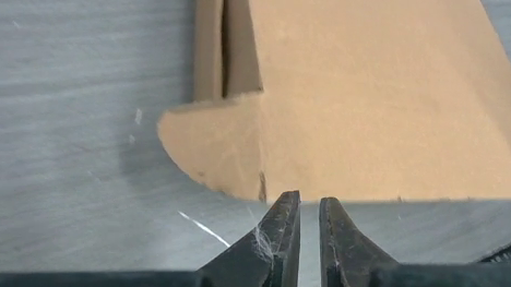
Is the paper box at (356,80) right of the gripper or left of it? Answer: right
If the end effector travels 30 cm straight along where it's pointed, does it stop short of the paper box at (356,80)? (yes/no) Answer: no
